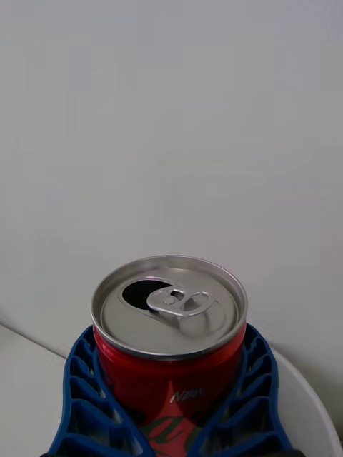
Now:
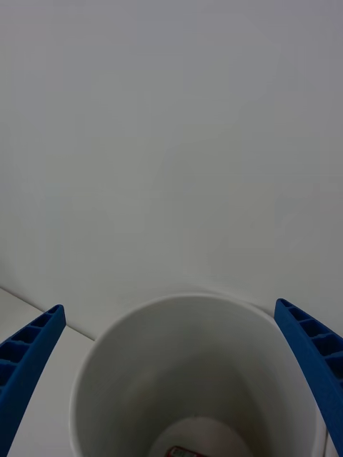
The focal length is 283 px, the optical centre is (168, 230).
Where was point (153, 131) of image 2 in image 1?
[141, 160]
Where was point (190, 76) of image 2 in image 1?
[179, 102]
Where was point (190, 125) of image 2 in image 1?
[181, 154]
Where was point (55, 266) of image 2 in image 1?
[42, 297]
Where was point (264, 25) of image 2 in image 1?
[259, 49]
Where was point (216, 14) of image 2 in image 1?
[205, 38]
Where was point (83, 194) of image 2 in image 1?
[68, 225]
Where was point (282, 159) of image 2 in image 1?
[284, 191]
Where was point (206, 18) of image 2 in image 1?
[194, 42]
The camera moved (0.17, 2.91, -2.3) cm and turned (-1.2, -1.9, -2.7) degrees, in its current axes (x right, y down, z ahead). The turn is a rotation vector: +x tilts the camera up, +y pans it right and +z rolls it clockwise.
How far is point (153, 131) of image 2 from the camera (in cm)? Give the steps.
Match in image 1: (141, 160)
Lens distortion: small
Without the rotation = (141, 160) rotated by (1.2, 1.9, 2.7) degrees = (154, 153)
Disparity in y = 153 - 131 = 22 px
Pixels from centre = 153 - 230 = -77 px
Depth = (focal length · move down - pixels from centre · move ahead) / disparity = (283 · 2.91 - (-77) · (-2.3)) / 22 = (823.53 - 177.1) / 22 = 646.43 / 22 = 29.4 cm
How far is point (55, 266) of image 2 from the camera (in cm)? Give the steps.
Match in image 1: (42, 297)
Lens distortion: small
Without the rotation = (42, 297) rotated by (1.2, 1.9, 2.7) degrees = (51, 284)
Disparity in y = 284 - 266 = 18 px
Pixels from centre = 284 - 230 = 54 px
Depth = (focal length · move down - pixels from centre · move ahead) / disparity = (283 · 2.91 - 54 · (-2.3)) / 18 = (823.53 - (-124.2)) / 18 = 947.73 / 18 = 52.7 cm
